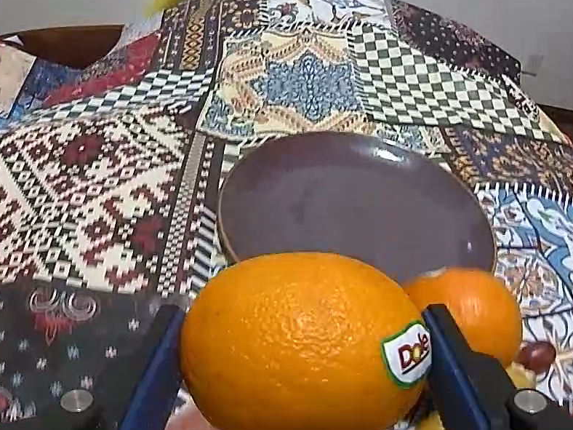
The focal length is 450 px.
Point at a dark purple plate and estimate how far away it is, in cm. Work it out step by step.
Location: (359, 197)
Endpoints: (221, 187), (489, 223)
Span in pixels = √((489 − 221)² + (223 − 187)²) = 270 px
True span ≈ 19.6 cm
Depth = focal length × true span ÷ span in pixels = 450 × 19.6 ÷ 270 = 32.7 cm
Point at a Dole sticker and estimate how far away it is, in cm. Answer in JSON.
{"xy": [403, 351], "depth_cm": 8.9}
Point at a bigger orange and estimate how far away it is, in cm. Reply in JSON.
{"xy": [302, 348], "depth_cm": 8.5}
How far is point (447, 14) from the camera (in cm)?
148.4
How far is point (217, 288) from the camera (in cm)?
9.8
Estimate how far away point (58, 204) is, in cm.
27.1
